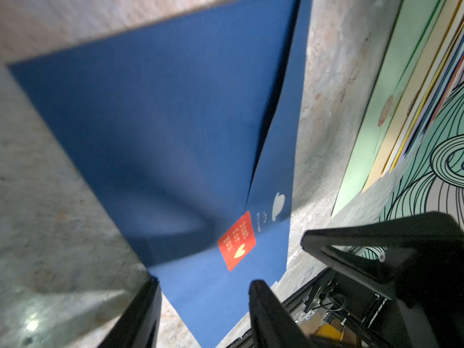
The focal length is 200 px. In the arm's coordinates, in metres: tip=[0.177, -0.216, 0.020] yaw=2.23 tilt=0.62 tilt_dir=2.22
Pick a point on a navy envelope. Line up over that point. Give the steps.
Navy envelope: pixel (168, 105)
Going straight down, the gripper lands at: (186, 263)
Gap right in the picture ≈ -0.006 m
Gap up in the picture ≈ 0.078 m
Picture right, in the arm's axes = (cos(yaw), sin(yaw)) = (cos(2.23), sin(2.23)) = (-0.612, 0.790)
Picture up, in the arm's axes = (-sin(yaw), cos(yaw)) = (-0.790, -0.612)
Move = gap right × picture right + gap up × picture up = -0.006 × (-0.612, 0.790) + 0.078 × (-0.790, -0.612) = (-0.058, -0.052) m
New position = tip + move = (0.177, -0.216) + (-0.058, -0.052) = (0.119, -0.268) m
Distance to move = √((-0.058)² + (-0.052)²) = 0.078 m
Lined up before the move (within 0.02 m)? 0.078 ≥ 0.02, so no
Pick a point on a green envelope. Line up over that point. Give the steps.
Green envelope: pixel (419, 13)
Going straight down, the gripper lands at: (186, 263)
Gap right in the picture ≈ 0.225 m
Gap up in the picture ≈ 0.127 m
Picture right, in the arm's axes = (cos(yaw), sin(yaw)) = (cos(2.23), sin(2.23)) = (-0.612, 0.790)
Picture up, in the arm's axes = (-sin(yaw), cos(yaw)) = (-0.790, -0.612)
Move = gap right × picture right + gap up × picture up = 0.225 × (-0.612, 0.790) + 0.127 × (-0.790, -0.612) = (-0.238, 0.100) m
New position = tip + move = (0.177, -0.216) + (-0.238, 0.100) = (-0.061, -0.116) m
Distance to move = √((-0.238)² + 0.100²) = 0.258 m
Lined up before the move (within 0.02 m)? 0.258 ≥ 0.02, so no
